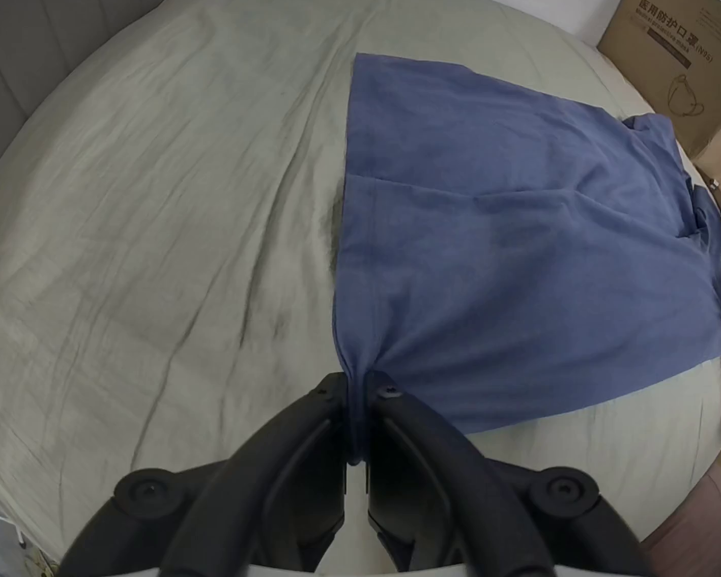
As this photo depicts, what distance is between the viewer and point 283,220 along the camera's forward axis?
0.175 m

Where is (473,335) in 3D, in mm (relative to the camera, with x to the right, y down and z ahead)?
(70, 30, 170)

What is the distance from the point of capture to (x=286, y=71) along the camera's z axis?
0.234 metres

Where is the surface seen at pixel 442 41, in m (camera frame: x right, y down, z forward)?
(0.120, -0.344, 0.297)

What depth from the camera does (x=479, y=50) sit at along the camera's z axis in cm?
30.3

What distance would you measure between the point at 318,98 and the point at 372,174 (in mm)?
103

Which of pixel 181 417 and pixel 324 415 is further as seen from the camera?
pixel 181 417

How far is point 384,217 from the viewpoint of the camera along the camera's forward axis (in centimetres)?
18.7

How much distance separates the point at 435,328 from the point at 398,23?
0.446 meters

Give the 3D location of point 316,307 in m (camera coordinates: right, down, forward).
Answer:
(-0.024, 0.011, 0.160)

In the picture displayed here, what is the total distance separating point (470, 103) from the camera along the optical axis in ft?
0.776

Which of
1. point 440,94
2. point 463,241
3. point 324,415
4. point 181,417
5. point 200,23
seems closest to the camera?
point 324,415

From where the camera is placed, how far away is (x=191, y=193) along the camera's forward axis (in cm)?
17.7

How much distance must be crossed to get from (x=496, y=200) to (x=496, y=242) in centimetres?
3.7

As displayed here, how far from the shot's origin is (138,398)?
13.0 cm

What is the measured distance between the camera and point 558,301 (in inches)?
7.12

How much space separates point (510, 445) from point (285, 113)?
303mm

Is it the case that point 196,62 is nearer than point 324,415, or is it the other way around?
point 324,415

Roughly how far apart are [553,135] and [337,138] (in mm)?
232

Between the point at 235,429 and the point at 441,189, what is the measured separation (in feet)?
0.665

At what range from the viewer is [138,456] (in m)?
0.118

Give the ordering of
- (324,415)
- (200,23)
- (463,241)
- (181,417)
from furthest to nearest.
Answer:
(200,23), (463,241), (181,417), (324,415)

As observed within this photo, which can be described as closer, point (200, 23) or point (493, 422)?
point (493, 422)
